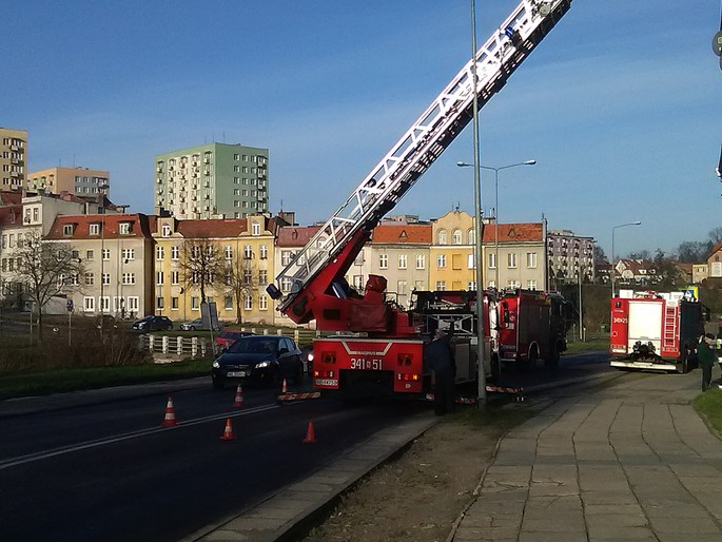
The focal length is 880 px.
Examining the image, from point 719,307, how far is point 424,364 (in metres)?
51.9

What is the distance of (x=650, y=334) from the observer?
33.8m

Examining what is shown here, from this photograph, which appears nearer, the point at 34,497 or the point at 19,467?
the point at 34,497

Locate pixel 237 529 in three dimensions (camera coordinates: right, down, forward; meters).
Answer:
(-1.07, 2.25, 7.61)

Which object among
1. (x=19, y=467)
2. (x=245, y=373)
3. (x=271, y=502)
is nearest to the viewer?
(x=271, y=502)

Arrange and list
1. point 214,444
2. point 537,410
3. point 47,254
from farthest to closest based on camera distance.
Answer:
1. point 47,254
2. point 537,410
3. point 214,444

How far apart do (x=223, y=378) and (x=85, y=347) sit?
11704 millimetres

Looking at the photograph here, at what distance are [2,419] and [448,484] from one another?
10.1m

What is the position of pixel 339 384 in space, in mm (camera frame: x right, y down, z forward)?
(-440, 2367, 18294)

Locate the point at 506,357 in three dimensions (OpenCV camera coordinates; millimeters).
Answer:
(5361, 3205, 32256)

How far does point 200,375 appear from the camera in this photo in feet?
103

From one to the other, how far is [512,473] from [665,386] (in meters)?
17.8

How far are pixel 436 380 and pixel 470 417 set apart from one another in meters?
1.20

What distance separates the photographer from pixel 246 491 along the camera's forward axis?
9741mm

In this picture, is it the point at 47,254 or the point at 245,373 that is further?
the point at 47,254

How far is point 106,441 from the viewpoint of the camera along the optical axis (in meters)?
13.3

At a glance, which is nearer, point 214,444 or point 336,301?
point 214,444

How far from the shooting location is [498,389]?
64.5ft

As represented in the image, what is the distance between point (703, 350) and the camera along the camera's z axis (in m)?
22.3

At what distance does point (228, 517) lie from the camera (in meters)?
8.26

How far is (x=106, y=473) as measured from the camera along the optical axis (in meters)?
10.5

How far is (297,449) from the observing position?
42.9 ft

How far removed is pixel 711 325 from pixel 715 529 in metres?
43.8
